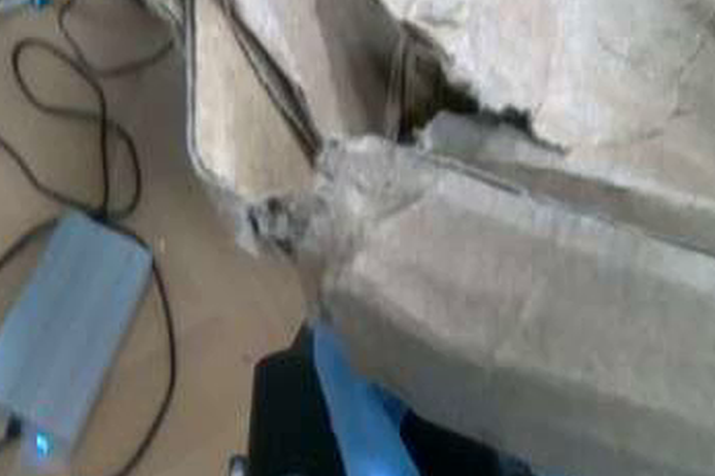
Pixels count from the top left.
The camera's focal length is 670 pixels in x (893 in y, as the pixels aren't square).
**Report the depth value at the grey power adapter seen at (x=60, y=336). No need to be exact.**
Its depth is about 0.87m.

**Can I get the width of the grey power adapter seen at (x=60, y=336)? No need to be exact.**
Looks like 0.14m.

